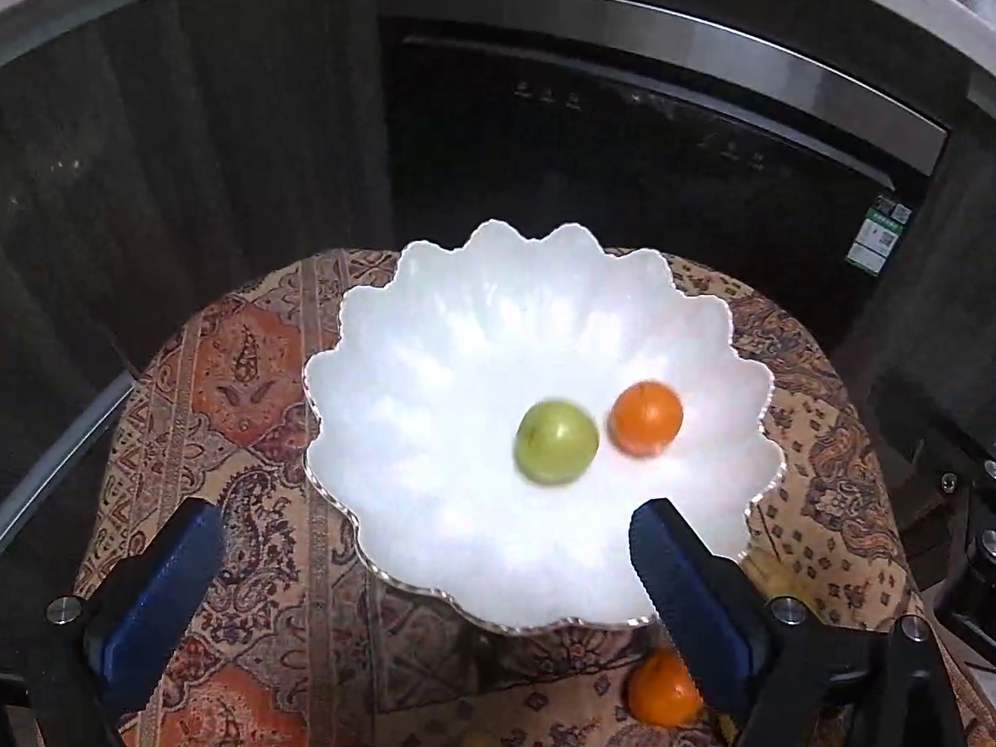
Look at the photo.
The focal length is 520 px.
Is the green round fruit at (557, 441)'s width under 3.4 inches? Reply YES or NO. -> YES.
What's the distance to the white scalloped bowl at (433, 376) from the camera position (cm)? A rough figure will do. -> 35 centimetres.
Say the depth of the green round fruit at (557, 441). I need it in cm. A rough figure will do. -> 29 centimetres.
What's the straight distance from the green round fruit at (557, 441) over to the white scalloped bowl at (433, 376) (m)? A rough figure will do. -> 0.10 metres.
